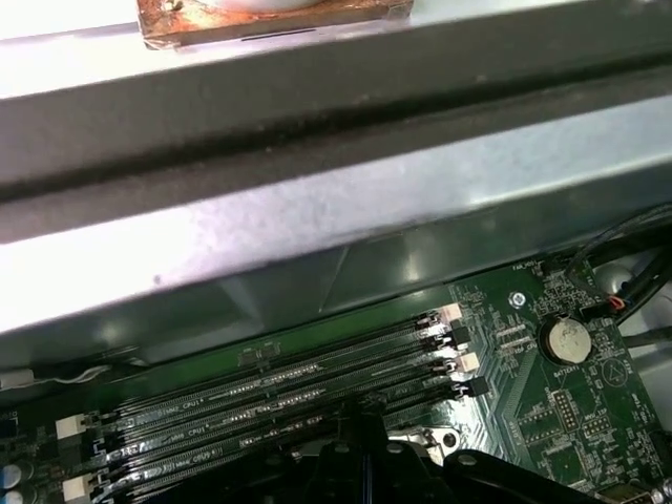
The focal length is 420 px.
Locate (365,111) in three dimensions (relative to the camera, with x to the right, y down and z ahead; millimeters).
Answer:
(3, -13, 36)

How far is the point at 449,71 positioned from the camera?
0.124ft

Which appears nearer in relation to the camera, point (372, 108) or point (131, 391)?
point (372, 108)

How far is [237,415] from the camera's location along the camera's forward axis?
0.168 m

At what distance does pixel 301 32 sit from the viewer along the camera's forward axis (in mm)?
244

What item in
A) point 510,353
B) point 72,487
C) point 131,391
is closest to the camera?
point 72,487

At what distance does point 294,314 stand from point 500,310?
9.9cm

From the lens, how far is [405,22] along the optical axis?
25.7 cm

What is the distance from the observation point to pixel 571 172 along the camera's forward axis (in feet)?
0.126

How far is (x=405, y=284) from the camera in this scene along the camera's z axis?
0.168 m

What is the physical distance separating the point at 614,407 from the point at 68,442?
0.224m

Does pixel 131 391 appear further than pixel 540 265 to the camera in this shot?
No

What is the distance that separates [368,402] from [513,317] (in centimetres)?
7.8

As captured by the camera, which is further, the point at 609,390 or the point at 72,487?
the point at 609,390

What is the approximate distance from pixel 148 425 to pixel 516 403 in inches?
6.06

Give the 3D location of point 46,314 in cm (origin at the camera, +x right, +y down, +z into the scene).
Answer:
(-2.1, 0.4, 3.1)

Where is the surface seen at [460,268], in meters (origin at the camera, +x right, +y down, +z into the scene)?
(0.052, 0.004, 0.171)

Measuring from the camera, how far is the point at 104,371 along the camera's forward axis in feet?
0.512

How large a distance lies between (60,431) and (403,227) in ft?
0.535

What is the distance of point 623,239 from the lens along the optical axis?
22.4 cm

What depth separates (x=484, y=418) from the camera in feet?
0.584

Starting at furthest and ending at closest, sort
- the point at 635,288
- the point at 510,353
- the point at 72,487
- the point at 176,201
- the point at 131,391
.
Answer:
1. the point at 635,288
2. the point at 510,353
3. the point at 131,391
4. the point at 72,487
5. the point at 176,201

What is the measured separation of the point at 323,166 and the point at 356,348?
151mm
